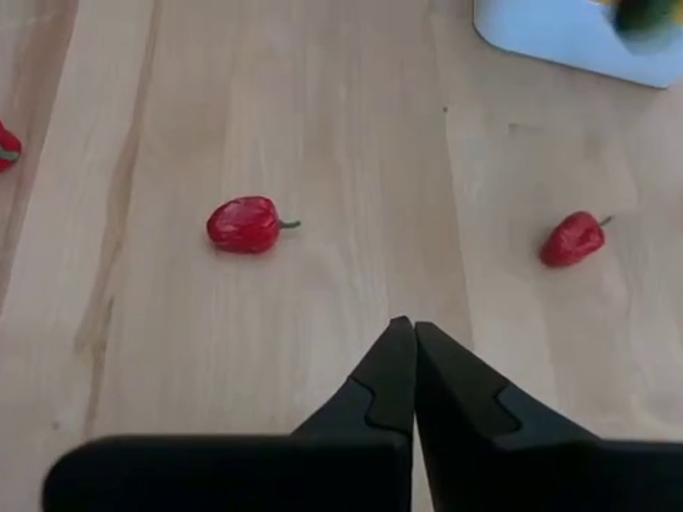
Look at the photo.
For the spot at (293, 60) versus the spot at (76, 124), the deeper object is the spot at (293, 60).
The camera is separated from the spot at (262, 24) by 0.314 meters.
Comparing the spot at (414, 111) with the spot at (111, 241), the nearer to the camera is the spot at (111, 241).
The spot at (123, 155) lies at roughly 0.262 meters from the camera.
